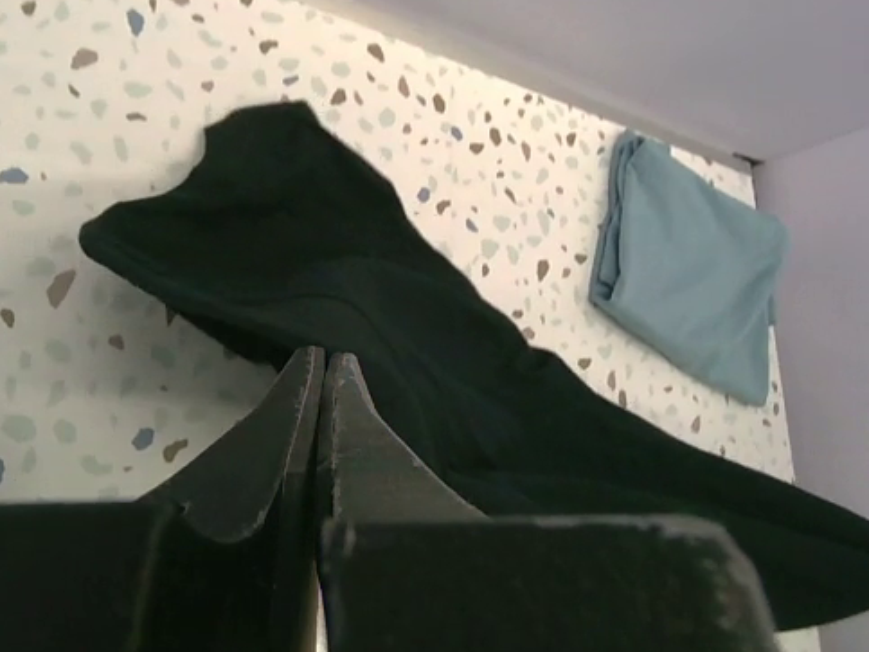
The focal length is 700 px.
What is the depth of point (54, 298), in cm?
44.9
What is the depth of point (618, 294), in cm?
68.4
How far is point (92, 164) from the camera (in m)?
0.483
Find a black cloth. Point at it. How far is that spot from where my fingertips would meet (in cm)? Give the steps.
Where the fingertips would meet: pixel (325, 365), depth ≈ 14.8 cm
Black cloth: pixel (286, 247), depth ≈ 52.0 cm
Forward = object depth − fingertip depth = 52.0 − 14.8 = 37.2 cm
Right of the fingertips ≈ -4.9 cm
Down from the fingertips ≈ -2.5 cm
Straight-line distance = √(forward² + right² + down²) = √(37.2² + (-4.9)² + (-2.5)²) = 37.6 cm
